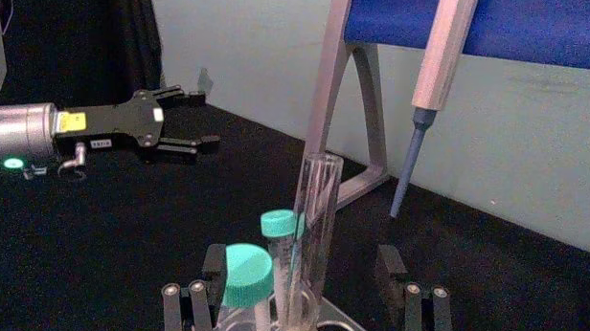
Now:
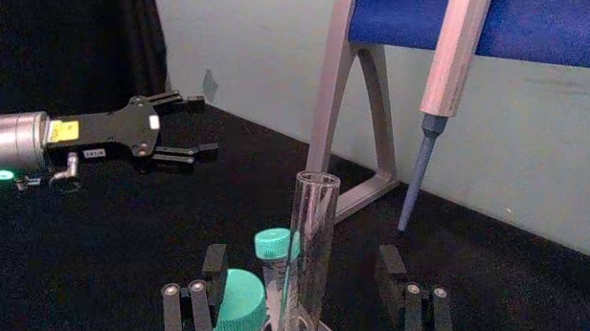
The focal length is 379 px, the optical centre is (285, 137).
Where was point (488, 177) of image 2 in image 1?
[474, 171]
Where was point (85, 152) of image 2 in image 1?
[92, 142]
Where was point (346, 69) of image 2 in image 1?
[341, 67]
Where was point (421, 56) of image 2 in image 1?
[412, 55]
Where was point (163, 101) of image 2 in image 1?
[166, 95]
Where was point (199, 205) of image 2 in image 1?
[198, 196]
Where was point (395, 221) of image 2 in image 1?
[387, 210]
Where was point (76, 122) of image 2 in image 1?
[82, 114]
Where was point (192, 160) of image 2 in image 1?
[194, 151]
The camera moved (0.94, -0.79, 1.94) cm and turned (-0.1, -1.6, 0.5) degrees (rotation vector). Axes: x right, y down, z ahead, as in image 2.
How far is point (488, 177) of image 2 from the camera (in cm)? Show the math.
In image 1: (474, 171)
Lens distortion: small
Corrected for the turn = (474, 171) rotated by (0.1, 1.6, -0.5) degrees = (488, 169)
Parallax in y = 169 - 177 = -8 px, too small to triangulate
Estimated depth ≈ 42.0 cm
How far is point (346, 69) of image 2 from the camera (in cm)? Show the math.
In image 1: (341, 67)
Lens distortion: small
Corrected for the turn = (341, 67) rotated by (0.1, 1.6, -0.5) degrees = (351, 65)
Parallax in x = 351 - 346 = 5 px, too small to triangulate
Estimated depth ≈ 36.9 cm
